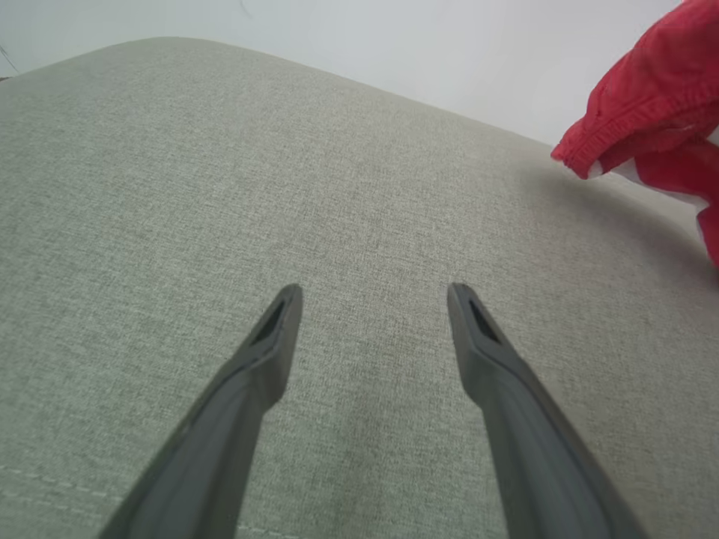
> Camera distance of the point at (x=65, y=303)?
Roughly 0.145 m
> From the camera's viewpoint, is the point at (x=308, y=111) closer in than the point at (x=28, y=391)? Reply YES or NO.
NO
> How far is the point at (x=691, y=50) from where the picture was taken?
Roughly 0.173 m
> Using depth, how far is the point at (x=28, y=391) from the point at (x=338, y=117)?
Roughly 0.262 m
> the depth at the point at (x=338, y=117)?
Roughly 0.299 m
